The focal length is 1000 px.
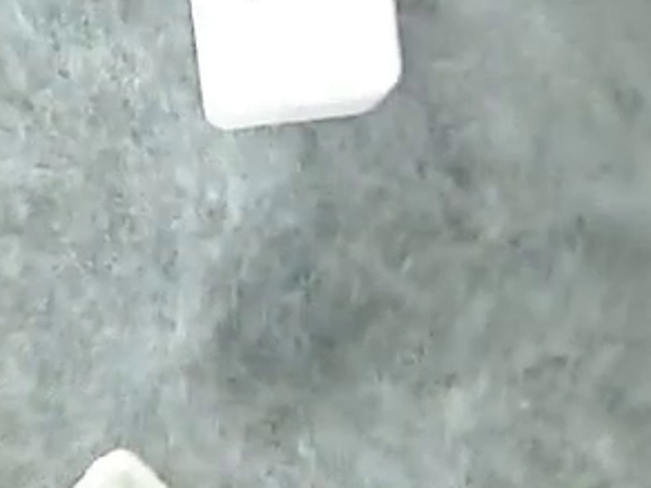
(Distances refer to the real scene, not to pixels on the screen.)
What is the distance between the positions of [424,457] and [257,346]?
38mm

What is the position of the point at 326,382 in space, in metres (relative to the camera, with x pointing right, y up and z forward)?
(0.000, -0.025, 0.184)

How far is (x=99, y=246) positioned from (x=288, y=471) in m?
0.055

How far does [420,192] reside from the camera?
0.181 metres

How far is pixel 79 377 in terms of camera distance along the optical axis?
178mm

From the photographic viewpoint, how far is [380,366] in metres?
0.185

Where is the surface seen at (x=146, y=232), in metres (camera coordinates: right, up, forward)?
(-0.031, 0.002, 0.175)

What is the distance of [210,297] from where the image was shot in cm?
17.9

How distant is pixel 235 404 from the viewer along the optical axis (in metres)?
0.182

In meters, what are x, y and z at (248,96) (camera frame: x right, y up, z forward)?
(-0.012, 0.023, 0.160)

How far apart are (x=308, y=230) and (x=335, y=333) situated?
0.064 feet

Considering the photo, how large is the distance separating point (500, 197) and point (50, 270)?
8.1 centimetres

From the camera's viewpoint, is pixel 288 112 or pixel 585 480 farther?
pixel 585 480

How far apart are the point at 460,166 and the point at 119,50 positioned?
0.062 meters

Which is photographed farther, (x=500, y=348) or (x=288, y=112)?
(x=500, y=348)

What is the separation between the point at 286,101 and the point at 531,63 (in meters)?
0.046

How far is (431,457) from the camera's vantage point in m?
0.189

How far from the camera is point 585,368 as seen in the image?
190 millimetres

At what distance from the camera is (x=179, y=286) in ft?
0.583

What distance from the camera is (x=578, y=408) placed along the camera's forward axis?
0.191 meters
